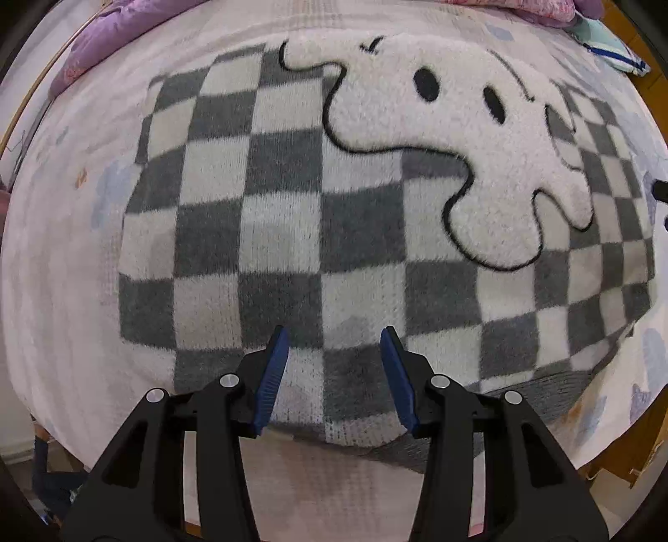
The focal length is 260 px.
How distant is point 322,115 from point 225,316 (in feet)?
0.477

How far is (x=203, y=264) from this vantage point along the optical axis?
5.79 inches

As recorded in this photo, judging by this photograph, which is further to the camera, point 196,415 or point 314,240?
point 314,240

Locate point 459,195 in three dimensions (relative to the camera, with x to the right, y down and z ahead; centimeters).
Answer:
(8.0, -4.7, 14.4)

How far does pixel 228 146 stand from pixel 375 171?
104 mm

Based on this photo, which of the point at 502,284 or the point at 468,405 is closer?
the point at 468,405

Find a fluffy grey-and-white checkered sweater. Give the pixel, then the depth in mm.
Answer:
[292, 233], 147 mm

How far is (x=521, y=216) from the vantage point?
13.9 centimetres

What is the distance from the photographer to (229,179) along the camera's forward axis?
15.1 cm

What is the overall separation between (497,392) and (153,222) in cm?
27.0

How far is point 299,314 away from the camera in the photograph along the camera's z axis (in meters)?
0.143

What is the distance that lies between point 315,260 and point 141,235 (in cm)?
13.6

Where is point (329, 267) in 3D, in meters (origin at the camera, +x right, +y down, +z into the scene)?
(-0.002, -0.001, 0.145)

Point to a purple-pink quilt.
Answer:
(104, 45)

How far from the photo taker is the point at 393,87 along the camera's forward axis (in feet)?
0.486

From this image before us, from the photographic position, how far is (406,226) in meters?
0.144

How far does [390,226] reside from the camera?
0.144m

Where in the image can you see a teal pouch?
[614,45]

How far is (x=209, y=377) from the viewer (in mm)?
141

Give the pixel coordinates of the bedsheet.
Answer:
(70,300)
